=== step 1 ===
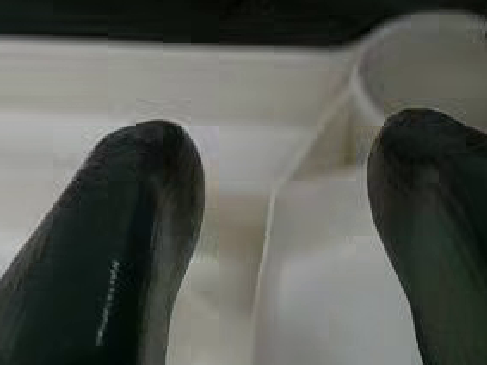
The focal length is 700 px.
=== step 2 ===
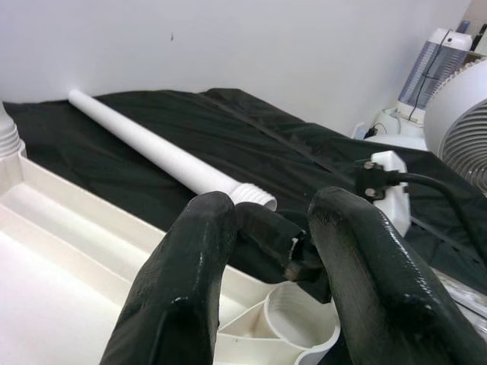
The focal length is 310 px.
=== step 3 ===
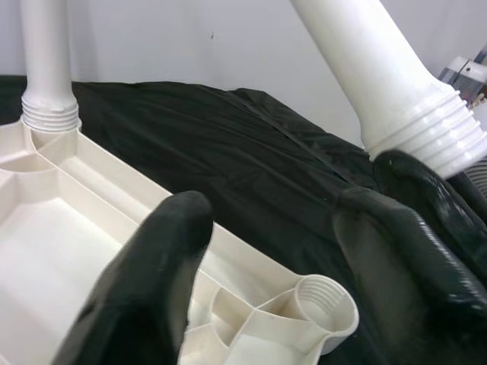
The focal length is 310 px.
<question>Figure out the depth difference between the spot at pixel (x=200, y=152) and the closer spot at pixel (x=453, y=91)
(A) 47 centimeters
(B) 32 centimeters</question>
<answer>B</answer>
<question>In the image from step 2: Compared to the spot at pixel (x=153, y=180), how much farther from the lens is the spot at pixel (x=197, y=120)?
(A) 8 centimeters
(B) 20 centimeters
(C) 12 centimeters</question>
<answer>B</answer>
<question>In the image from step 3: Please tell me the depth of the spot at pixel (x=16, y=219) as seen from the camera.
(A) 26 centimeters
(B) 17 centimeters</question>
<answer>A</answer>
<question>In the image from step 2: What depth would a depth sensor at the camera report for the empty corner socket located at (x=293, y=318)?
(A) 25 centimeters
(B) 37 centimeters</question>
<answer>A</answer>
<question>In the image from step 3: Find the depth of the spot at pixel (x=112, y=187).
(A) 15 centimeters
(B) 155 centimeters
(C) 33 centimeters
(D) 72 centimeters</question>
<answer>C</answer>
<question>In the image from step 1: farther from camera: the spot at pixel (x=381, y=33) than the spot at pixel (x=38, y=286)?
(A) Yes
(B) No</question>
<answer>A</answer>
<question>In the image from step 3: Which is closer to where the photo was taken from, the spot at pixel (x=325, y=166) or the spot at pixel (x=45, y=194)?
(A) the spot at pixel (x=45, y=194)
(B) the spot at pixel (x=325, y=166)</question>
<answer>A</answer>
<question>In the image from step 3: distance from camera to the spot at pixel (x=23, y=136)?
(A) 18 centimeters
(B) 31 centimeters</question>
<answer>B</answer>
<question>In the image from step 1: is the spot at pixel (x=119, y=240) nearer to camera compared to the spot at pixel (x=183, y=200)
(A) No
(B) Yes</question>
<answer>B</answer>
